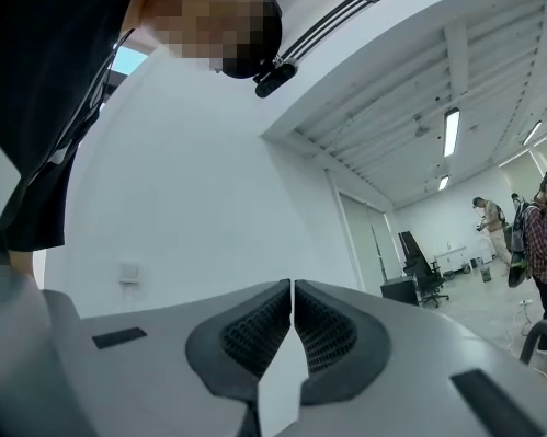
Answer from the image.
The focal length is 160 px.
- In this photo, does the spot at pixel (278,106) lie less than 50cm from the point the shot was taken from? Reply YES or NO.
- NO
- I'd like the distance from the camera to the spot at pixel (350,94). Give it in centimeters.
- About 124.5cm
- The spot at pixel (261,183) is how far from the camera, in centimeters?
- About 123.0cm
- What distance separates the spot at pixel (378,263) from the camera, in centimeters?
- About 299.9cm
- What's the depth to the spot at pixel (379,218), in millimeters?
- About 4028mm
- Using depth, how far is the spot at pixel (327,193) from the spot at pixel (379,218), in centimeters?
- About 311.9cm
